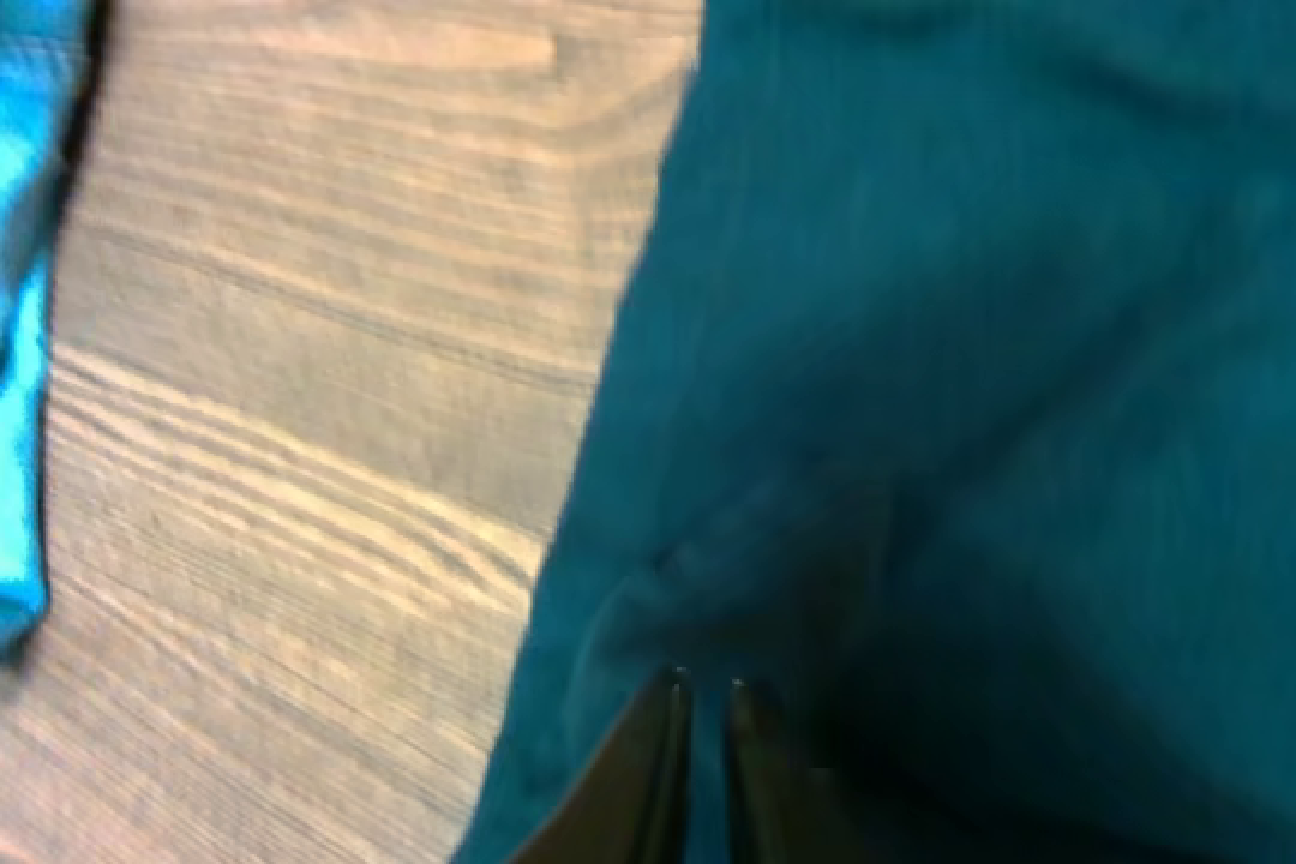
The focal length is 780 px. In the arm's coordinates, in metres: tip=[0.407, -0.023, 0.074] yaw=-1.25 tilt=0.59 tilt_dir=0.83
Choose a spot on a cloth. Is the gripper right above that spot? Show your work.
Cloth: pixel (15, 61)
Going straight down, the gripper lands at: (820, 604)
Gap right in the image: about -0.234 m
Gap up in the image: about 0.146 m
Image right, in the arm's axes = (cos(yaw), sin(yaw)) = (cos(-1.25), sin(-1.25)) = (0.315, -0.949)
Image up, in the arm's axes = (-sin(yaw), cos(yaw)) = (0.949, 0.315)
Move = gap right * image right + gap up * image up = -0.234 * (0.315, -0.949) + 0.146 * (0.949, 0.315) = (0.065, 0.268) m
Goal = tip + move = (0.407, -0.023) + (0.065, 0.268) = (0.472, 0.245) m
Length of the move = sqrt(0.065^2 + 0.268^2) = 0.276 m
Lined up (within 0.02 m)? 0.276 >= 0.02, so no
